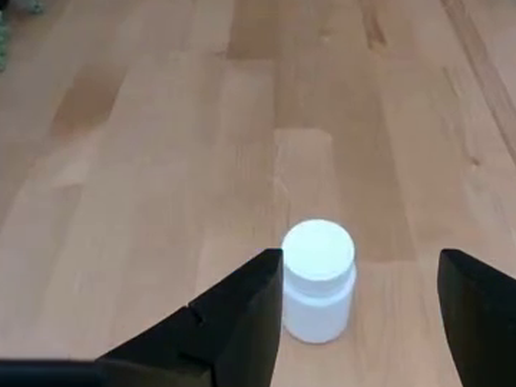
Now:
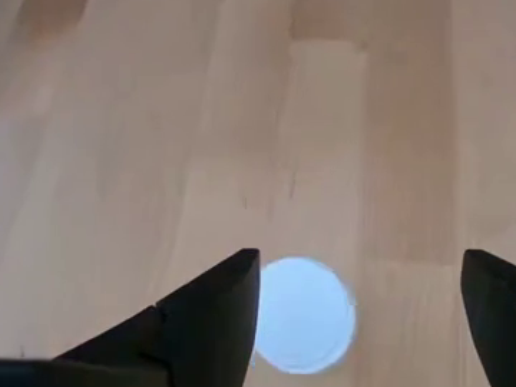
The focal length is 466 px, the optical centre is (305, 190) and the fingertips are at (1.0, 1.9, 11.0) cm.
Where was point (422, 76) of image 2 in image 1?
[371, 147]
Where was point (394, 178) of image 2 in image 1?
[362, 209]
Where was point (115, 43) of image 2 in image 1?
[138, 133]
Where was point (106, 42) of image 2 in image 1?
[131, 133]
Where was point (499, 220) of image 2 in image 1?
[439, 229]
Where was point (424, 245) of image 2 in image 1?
[391, 250]
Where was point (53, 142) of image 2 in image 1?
[90, 202]
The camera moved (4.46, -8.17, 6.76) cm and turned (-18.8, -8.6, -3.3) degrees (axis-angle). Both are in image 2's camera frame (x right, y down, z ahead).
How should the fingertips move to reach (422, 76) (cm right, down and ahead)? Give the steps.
In image 1: (371, 147)
Lens distortion: small
Without the rotation = (371, 147) rotated by (18.8, 8.6, 3.3) degrees = (462, -16)
Shift in y = -16 − 76 = -92 px
Pixels from centre = -16 − 190 = -206 px
Depth = (focal length × move down − pixels from centre × move ahead) ÷ shift = (466 × (-8.17) − (-206) × 6.76) ÷ (-92) = (-3807.22 − (-1392.56)) ÷ (-92) = -2414.66 ÷ (-92) = 26.2 cm
Right of the camera = (x − centre x) × depth ÷ focal length = (422 − 305) × 26.2 ÷ 466 = 6.6 cm
Down from the camera = (y − centre y) × depth ÷ focal length = (76 − 190) × 26.2 ÷ 466 = -6.4 cm
Offset = (right, down, depth) − fingertips = (6.6, -6.4, 26.2) − (1.0, 1.9, 11.0) = (5.6, -8.3, 15.2) cm
Between the fingers? no
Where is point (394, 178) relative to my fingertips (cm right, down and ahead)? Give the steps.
In image 1: (362, 209)
Lens distortion: small
Without the rotation = (362, 209) rotated by (18.8, 8.6, 3.3) degrees = (443, 56)
Shift in y = 56 − 178 = -122 px
Pixels from centre = 56 − 190 = -134 px
Depth = (focal length × move down − pixels from centre × move ahead) ÷ shift = (466 × (-8.17) − (-134) × 6.76) ÷ (-122) = (-3807.22 − (-905.84)) ÷ (-122) = -2901.38 ÷ (-122) = 23.8 cm
Right of the camera = (x − centre x) × depth ÷ focal length = (394 − 305) × 23.8 ÷ 466 = 4.5 cm
Down from the camera = (y − centre y) × depth ÷ focal length = (178 − 190) × 23.8 ÷ 466 = -0.6 cm
Offset = (right, down, depth) − fingertips = (4.5, -0.6, 23.8) − (1.0, 1.9, 11.0) = (3.5, -2.5, 12.8) cm
Between the fingers? no
